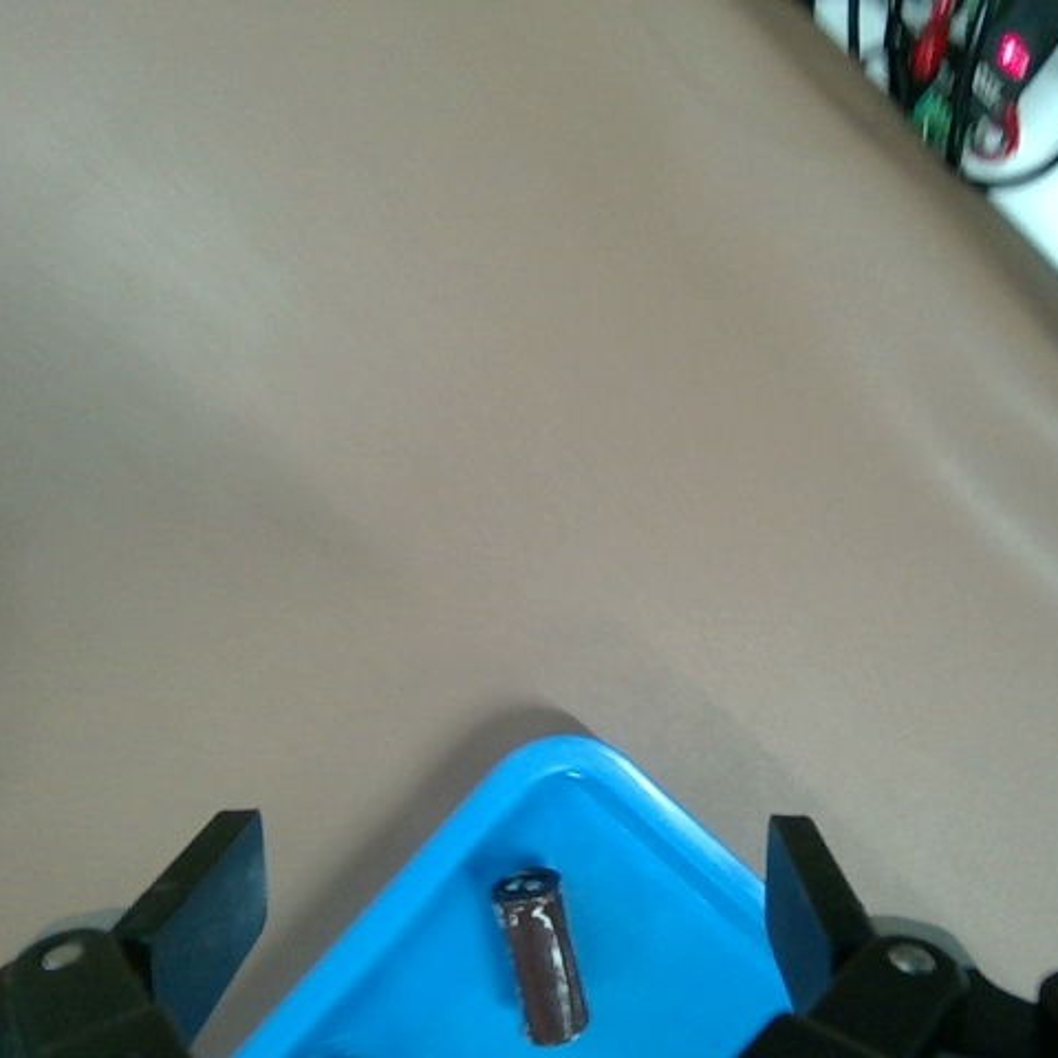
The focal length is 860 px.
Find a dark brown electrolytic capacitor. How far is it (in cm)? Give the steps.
Position in the image: (530, 893)
Opposite edges: (514, 963), (572, 951)
Span in the image = sqrt((572 - 514)^2 + (963 - 951)^2) = 59 px
True span: about 2.3 cm
Distance = focal length * true span / span in the image = 860 * 2.3 / 59 = 33.5 cm
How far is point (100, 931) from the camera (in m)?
0.11
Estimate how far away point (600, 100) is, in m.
0.37
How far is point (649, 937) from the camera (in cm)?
36.3
